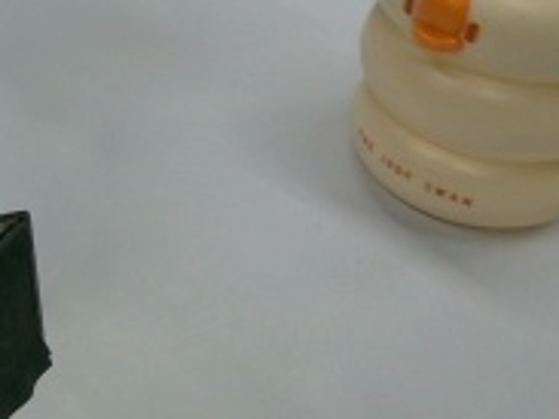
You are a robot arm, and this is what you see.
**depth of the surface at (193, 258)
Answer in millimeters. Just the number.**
239

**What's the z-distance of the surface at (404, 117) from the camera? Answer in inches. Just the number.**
9.3

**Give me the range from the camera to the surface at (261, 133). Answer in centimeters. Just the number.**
29.2

